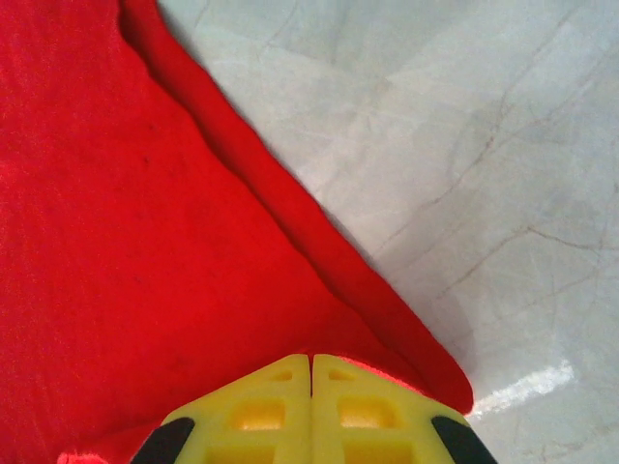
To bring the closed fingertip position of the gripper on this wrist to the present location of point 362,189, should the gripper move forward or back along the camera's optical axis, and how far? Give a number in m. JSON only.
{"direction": "forward", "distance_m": 0.047}

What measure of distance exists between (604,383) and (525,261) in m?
0.04

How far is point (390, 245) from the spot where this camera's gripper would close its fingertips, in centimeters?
6.3

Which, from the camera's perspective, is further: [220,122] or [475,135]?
[220,122]

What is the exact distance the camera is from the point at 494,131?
116mm

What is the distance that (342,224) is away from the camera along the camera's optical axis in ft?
0.48

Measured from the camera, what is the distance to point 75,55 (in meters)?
0.19

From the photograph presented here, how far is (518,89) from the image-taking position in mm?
111

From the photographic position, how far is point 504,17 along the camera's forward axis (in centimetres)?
10.8

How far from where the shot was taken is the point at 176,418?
6.4cm

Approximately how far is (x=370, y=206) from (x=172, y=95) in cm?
10.1

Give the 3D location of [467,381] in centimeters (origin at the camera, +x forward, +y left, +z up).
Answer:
(13.7, -5.9, -5.4)

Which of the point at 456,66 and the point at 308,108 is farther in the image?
the point at 308,108

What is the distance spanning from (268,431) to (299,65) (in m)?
0.12

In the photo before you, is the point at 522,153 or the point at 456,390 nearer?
the point at 522,153

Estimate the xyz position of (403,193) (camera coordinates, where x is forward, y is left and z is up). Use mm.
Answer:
(133, -35, 14)

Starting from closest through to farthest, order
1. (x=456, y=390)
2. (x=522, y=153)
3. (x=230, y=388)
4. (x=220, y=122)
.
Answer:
(x=230, y=388) → (x=522, y=153) → (x=456, y=390) → (x=220, y=122)

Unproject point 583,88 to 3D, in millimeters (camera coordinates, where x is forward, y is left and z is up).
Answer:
(104, -77, 40)

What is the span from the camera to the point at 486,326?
13.1cm

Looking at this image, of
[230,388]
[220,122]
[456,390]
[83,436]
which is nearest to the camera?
[230,388]

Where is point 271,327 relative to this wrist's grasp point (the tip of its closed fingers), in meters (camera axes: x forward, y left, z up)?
(0.080, 0.017, -0.008)

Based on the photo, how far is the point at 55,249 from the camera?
0.24 m

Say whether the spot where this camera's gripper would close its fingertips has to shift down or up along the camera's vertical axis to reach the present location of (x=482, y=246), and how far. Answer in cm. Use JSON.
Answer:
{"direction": "up", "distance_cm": 3.1}

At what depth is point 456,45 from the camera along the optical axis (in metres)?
0.12

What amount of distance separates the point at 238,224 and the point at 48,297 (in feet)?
0.58

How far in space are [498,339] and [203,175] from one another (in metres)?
0.13

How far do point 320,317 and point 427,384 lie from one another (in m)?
0.05
